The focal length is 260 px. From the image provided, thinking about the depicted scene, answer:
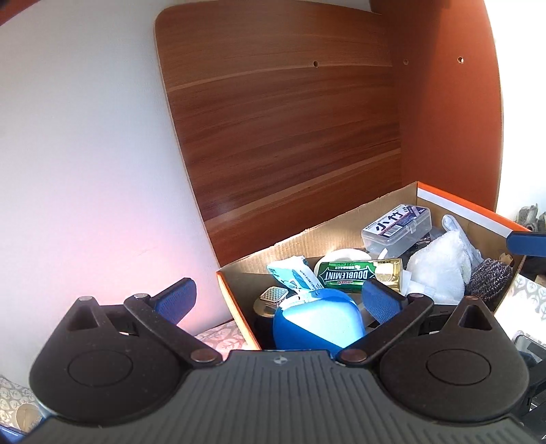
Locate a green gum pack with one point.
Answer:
[358, 275]

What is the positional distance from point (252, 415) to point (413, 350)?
45 mm

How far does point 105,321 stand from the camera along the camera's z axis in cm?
7.1

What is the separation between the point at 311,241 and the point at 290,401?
19.9 cm

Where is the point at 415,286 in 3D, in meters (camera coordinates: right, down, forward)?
(0.113, 0.050, 0.186)

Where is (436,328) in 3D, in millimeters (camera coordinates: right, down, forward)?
(63, 40, 82)

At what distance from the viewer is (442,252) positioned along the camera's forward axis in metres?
0.19

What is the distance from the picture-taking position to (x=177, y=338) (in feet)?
0.23

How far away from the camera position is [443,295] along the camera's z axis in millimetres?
179

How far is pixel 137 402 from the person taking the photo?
39 millimetres

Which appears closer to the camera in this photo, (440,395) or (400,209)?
(440,395)

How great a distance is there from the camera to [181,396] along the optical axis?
0.144 ft

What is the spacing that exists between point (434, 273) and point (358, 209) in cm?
10.1

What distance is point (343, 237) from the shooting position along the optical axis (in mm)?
254

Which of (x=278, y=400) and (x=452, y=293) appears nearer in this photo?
(x=278, y=400)

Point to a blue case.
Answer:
[319, 323]

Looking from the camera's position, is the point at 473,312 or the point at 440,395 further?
the point at 473,312

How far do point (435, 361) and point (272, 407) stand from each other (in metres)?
0.04

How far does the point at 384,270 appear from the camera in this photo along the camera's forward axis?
182 millimetres

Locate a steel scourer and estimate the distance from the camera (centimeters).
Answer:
[488, 278], 16.9 centimeters
